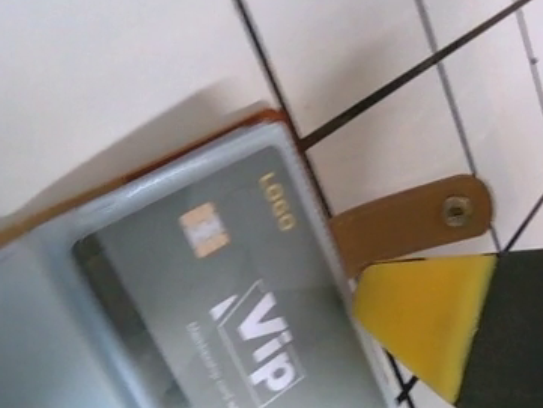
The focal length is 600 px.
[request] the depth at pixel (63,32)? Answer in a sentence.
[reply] Seen from the camera, pixel (63,32) lies at a depth of 5.7 inches.
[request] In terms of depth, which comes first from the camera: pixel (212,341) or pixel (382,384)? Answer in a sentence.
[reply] Comparing pixel (212,341) and pixel (382,384), the smaller distance from the camera belongs to pixel (212,341).
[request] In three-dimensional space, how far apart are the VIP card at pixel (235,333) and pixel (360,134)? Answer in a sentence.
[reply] The actual distance between the VIP card at pixel (235,333) and pixel (360,134) is close to 3.7 inches.
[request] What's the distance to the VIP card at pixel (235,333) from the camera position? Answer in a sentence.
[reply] From where the picture was taken, the VIP card at pixel (235,333) is about 5.9 inches away.
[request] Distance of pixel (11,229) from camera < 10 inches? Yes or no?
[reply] yes
